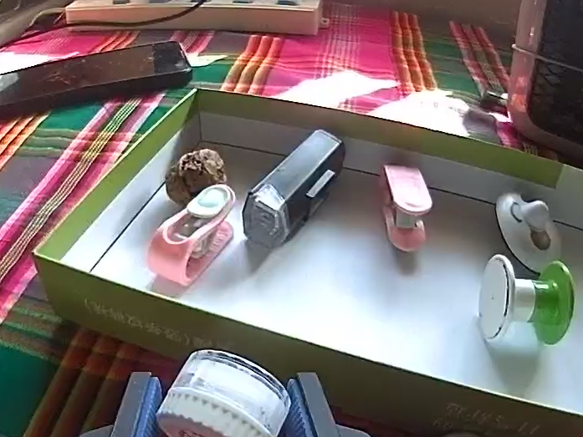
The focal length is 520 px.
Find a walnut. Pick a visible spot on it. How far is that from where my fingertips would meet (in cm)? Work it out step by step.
Where the fingertips would meet: pixel (222, 401), depth ~ 12.9 cm
Walnut: pixel (194, 172), depth ~ 22.7 cm
Forward = object depth - fingertip depth = 22.7 - 12.9 = 9.8 cm
Right of the fingertips ~ -1.1 cm
Down from the fingertips ~ -7.5 cm
Distance = sqrt(forward**2 + right**2 + down**2) = sqrt(9.8**2 + (-1.1)**2 + (-7.5)**2) = 12.4 cm
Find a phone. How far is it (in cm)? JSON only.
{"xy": [86, 79], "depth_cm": 34.7}
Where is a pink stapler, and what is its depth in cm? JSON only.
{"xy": [404, 205], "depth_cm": 20.5}
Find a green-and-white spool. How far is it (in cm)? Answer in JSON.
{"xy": [527, 301], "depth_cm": 16.5}
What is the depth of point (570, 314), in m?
0.157
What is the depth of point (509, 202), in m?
0.208
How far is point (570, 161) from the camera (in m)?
0.273
